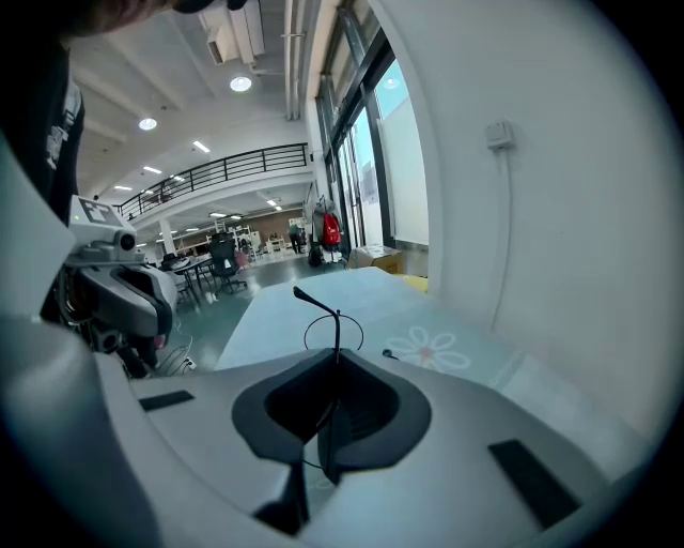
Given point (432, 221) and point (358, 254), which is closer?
point (432, 221)

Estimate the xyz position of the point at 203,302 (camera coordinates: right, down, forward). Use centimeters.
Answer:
(-270.7, 61.7, 259.0)

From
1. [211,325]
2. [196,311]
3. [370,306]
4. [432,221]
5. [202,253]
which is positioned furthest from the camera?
[202,253]

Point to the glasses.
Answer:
(332,331)

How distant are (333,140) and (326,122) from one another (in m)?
1.096

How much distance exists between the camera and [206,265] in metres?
2.637

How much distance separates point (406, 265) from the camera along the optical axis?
1707 millimetres

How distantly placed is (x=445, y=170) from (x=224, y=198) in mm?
5457

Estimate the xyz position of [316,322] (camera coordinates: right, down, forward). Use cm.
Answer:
(-6.5, 14.0, 42.2)

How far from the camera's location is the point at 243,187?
3961 mm

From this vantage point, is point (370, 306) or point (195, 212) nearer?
point (370, 306)

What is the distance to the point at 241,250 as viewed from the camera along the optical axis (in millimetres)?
4504

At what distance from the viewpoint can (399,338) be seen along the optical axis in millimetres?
319

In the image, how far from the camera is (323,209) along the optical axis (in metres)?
2.990

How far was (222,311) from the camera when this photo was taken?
220.5 centimetres

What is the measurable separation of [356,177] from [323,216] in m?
1.019

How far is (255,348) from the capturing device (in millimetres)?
337

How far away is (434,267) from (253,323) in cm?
81.6
